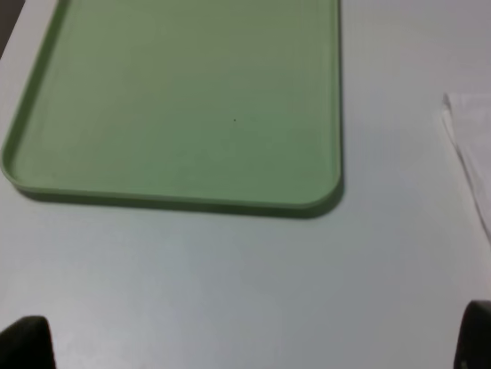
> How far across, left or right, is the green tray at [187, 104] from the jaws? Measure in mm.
From here, 37 mm left.
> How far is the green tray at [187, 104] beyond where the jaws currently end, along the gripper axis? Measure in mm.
Still 305 mm.
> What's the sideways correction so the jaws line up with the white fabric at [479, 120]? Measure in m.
Something like 0.177 m right.
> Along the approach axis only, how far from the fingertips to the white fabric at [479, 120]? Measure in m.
0.290 m or so.
